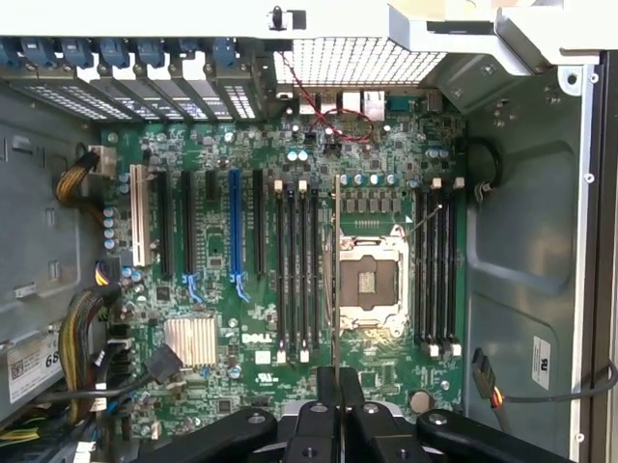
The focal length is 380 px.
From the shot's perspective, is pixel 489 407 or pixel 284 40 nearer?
pixel 284 40

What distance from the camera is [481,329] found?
32.7cm

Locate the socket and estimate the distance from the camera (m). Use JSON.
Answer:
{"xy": [371, 281], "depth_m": 0.346}

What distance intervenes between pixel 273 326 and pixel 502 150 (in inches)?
9.42

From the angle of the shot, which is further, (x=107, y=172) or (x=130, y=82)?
(x=107, y=172)

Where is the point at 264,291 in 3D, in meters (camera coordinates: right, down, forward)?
(-0.040, 0.051, 0.345)

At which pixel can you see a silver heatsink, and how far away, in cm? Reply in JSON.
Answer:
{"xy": [189, 340], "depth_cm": 33.7}

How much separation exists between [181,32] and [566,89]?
0.195m

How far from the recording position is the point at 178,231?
1.111 feet

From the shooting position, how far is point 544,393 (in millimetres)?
241

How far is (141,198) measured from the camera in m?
0.321

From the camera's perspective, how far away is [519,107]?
0.826 ft

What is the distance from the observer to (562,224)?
8.58 inches

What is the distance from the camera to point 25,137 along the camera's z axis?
0.248 metres

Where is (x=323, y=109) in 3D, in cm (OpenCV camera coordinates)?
(1.3, -10.7, 32.2)

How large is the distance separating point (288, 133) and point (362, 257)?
0.422 ft

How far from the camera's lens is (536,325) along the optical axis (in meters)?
0.247

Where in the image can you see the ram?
(335, 223)
